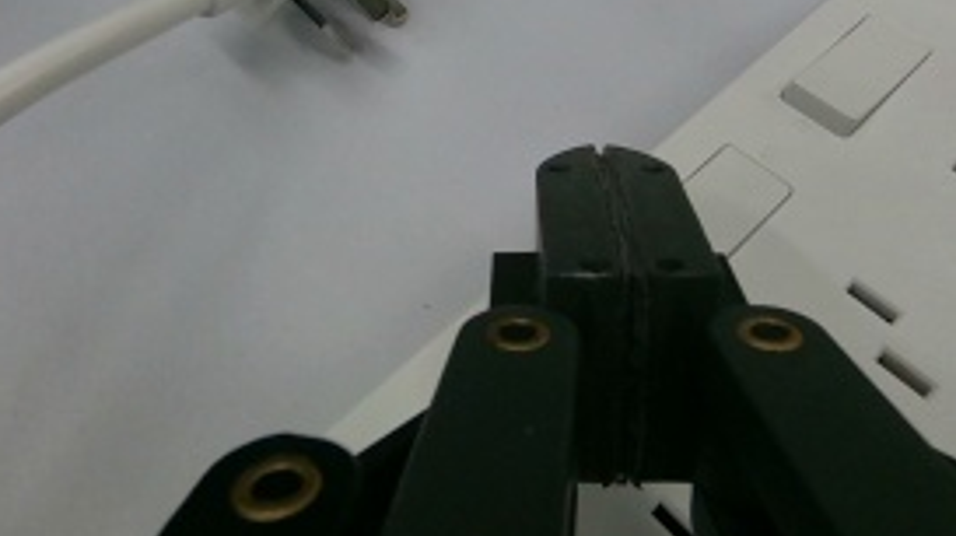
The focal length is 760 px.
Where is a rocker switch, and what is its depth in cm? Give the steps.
Location: (730, 201)
Edge pixels: (702, 166), (759, 223)
Size in pixels = sqrt((759 - 702)**2 + (223 - 166)**2) = 81 px
Physical size ~ 1.3 cm
Depth = focal length * physical size / size in pixels = 760 * 1.3 / 81 = 12.2 cm
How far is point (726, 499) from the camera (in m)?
0.07
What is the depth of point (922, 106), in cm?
13.2
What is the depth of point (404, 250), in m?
0.15
